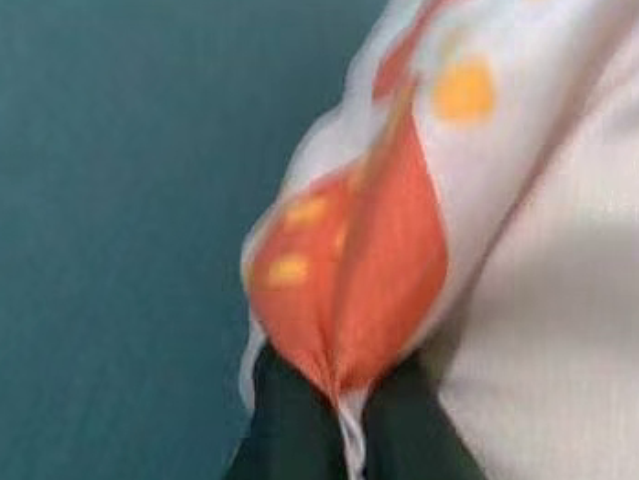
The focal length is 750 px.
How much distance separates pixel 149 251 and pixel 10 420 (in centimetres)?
8.1

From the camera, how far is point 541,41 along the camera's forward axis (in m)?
0.09

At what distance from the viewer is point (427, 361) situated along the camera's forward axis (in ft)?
0.32

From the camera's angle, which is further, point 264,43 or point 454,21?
point 264,43

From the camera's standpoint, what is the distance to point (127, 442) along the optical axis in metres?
0.23

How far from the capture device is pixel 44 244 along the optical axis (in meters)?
0.24

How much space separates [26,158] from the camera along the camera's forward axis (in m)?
0.25

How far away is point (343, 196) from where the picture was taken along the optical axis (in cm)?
10.7

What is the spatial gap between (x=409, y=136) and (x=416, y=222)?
11mm

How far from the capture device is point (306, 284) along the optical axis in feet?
0.30

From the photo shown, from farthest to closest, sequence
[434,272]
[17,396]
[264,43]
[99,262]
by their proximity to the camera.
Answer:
[264,43] → [99,262] → [17,396] → [434,272]

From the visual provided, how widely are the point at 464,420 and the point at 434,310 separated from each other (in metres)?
0.01

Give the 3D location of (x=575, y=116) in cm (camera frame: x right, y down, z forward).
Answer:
(3.1, -1.5, 9.3)

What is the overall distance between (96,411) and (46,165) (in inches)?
3.41

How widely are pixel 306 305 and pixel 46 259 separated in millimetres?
174

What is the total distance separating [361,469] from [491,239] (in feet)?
0.11

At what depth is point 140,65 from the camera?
310 mm

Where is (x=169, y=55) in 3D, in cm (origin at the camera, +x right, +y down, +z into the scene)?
(-6.6, -8.1, 32.5)

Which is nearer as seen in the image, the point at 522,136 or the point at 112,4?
the point at 522,136

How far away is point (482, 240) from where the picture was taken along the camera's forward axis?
0.09 meters

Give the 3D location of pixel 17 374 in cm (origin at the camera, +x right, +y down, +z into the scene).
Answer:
(-8.9, 4.0, 21.8)

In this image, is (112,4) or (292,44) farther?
(292,44)

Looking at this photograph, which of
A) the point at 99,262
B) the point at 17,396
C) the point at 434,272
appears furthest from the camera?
the point at 99,262
